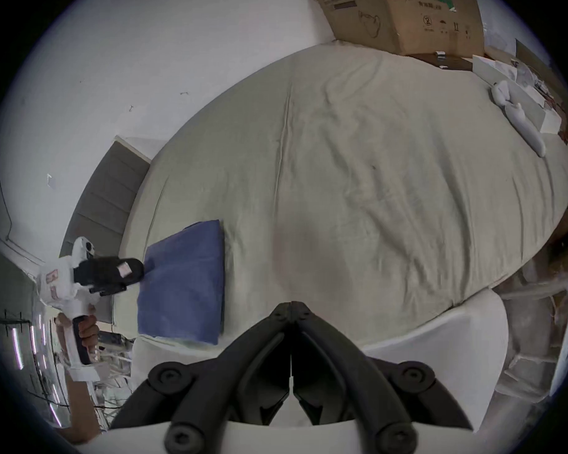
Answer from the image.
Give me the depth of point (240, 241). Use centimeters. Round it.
25cm

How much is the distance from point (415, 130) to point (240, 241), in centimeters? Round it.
31cm

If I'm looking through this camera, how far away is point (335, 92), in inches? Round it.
12in

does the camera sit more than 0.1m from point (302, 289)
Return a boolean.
true

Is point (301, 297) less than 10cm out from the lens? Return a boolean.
false

